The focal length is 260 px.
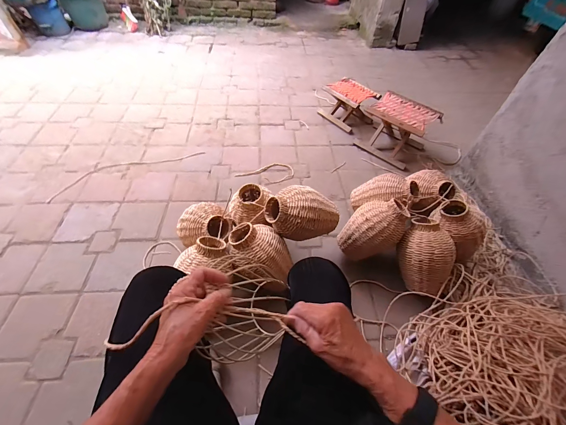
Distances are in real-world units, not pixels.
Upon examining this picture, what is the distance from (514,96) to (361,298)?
3.524 ft

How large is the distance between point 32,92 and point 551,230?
292.9cm

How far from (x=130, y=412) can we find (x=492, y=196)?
1.53m

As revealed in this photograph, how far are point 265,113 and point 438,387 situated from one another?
1.59 meters

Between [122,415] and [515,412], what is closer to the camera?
[122,415]

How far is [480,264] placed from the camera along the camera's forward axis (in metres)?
1.08

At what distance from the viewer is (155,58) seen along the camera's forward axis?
2123 mm

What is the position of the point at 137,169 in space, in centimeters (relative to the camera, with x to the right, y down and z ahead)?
(-73.0, -21.7, 130.0)

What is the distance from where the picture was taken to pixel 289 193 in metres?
0.81

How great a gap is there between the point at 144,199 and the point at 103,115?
0.82 m

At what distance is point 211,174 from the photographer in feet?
4.26

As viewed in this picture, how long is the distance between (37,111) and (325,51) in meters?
2.29

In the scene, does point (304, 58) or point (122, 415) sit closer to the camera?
point (122, 415)

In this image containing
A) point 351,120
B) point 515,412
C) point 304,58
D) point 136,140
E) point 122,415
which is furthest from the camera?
point 304,58

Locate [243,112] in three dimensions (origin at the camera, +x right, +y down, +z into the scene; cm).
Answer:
(-25.8, -65.2, 168.9)

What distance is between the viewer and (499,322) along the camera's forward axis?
2.472ft

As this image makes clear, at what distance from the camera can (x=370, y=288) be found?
96.6cm

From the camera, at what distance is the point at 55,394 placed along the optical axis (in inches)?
28.53

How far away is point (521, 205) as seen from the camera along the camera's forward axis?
108.7 cm

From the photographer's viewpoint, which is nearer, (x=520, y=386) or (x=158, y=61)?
(x=520, y=386)

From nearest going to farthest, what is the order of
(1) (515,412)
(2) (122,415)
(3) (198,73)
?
(2) (122,415) < (1) (515,412) < (3) (198,73)

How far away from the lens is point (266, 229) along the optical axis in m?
0.81

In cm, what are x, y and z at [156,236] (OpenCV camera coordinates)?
(-51.1, 9.8, 104.6)
